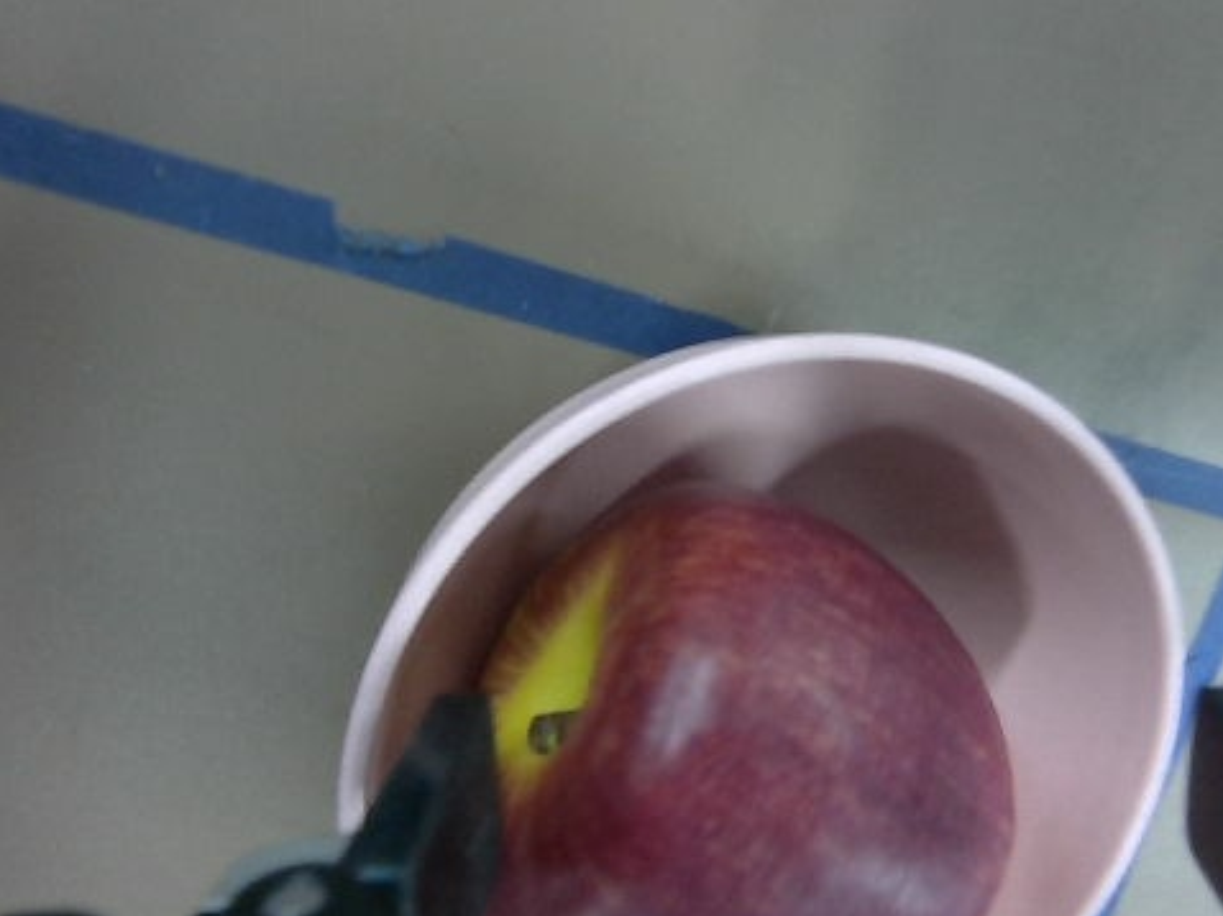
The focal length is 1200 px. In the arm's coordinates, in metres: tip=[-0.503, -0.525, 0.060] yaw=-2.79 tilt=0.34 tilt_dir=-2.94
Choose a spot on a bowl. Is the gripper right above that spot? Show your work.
Bowl: pixel (927, 449)
Where the gripper would land: (838, 733)
Offset right in the picture ≈ 0.027 m
Offset up in the picture ≈ 0.030 m
Picture right, in the arm's axes = (cos(yaw), sin(yaw)) = (cos(-2.79), sin(-2.79)) = (-0.939, -0.344)
Picture up, in the arm's axes = (-sin(yaw), cos(yaw)) = (0.344, -0.939)
Move = offset right * picture right + offset up * picture up = 0.027 * (-0.939, -0.344) + 0.030 * (0.344, -0.939) = (-0.015, -0.037) m
Target = tip + move = (-0.503, -0.525) + (-0.015, -0.037) = (-0.518, -0.562) m
Distance to move = sqrt((-0.015)^2 + (-0.037)^2) = 0.040 m
Lined up (within 0.02 m)? 0.040 >= 0.02, so no
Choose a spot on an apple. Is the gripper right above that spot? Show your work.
Apple: pixel (758, 766)
Where the gripper would land: (838, 733)
Offset right in the picture ≈ -0.013 m
Offset up in the picture ≈ 0.002 m
Picture right, in the arm's axes = (cos(yaw), sin(yaw)) = (cos(-2.79), sin(-2.79)) = (-0.939, -0.344)
Picture up, in the arm's axes = (-sin(yaw), cos(yaw)) = (0.344, -0.939)
Move = offset right * picture right + offset up * picture up = -0.013 * (-0.939, -0.344) + 0.002 * (0.344, -0.939) = (0.013, 0.003) m
Target = tip + move = (-0.503, -0.525) + (0.013, 0.003) = (-0.490, -0.522) m
Distance to move = sqrt(0.013^2 + 0.003^2) = 0.013 m
Lined up (within 0.02 m)? 0.013 < 0.02, so yes
